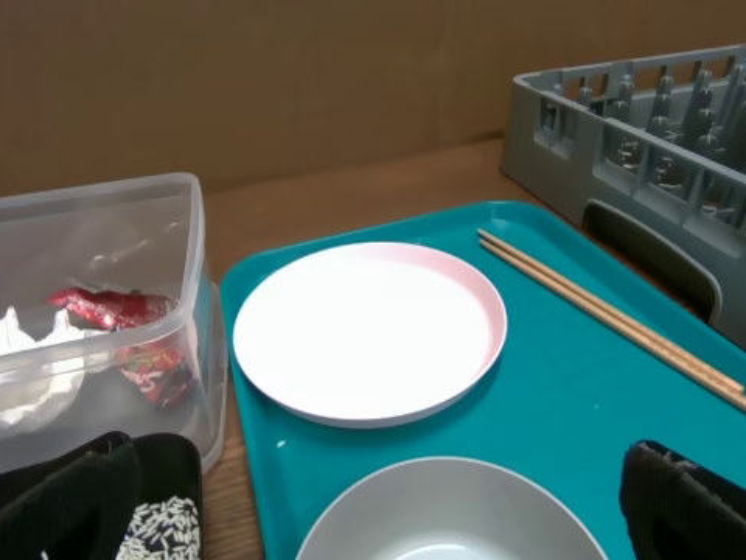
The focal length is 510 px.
> Would the gripper have to move left or right to meet the white bowl at [440, 507]?
right
> distance left right from fingers to the plate at [369, 339]? (in m)
0.009 to the left
> How far must the end effector move forward until its tips are level with the plate at [369, 339]? (in m) Digits only.
0.231
